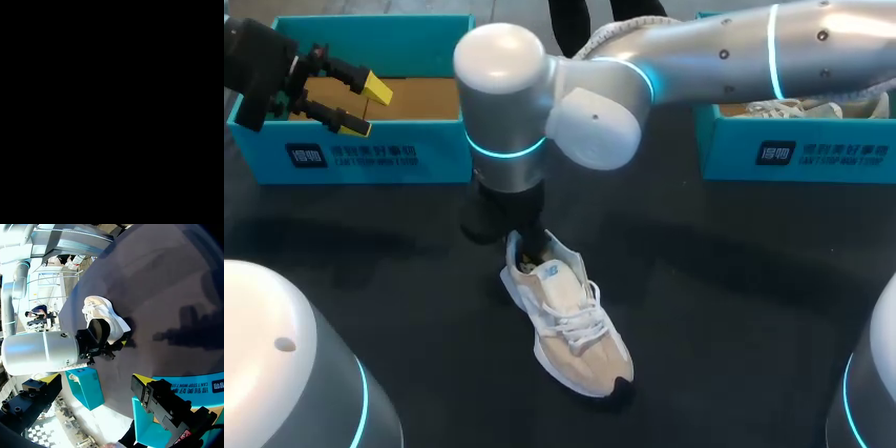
> So how far is the surface at (55, 412) from the surface at (85, 321) (cm)? Round it. Number only.
1107
> If I drew a straight line from the surface at (117, 351) to the surface at (63, 286), how long would it be (cm)? Round it. Number only.
321
> Work out which of the surface at (20, 317) and the surface at (101, 422) is closer to the camera.
surface at (101, 422)
> Let me know the depth of the surface at (55, 412). Measure in cm. Round it. Number only.
649
> Please estimate how far the surface at (20, 317) lies from the surface at (58, 317). Measure in cm. Round it. Number only.
512
> The surface at (63, 286) is less than 120 cm from camera, true?
nope
> I want the one farther from the camera, the surface at (85, 321) or the surface at (117, 351).
surface at (85, 321)
> please estimate depth for the surface at (58, 317)
Measure in cm. Round it. Number only.
111
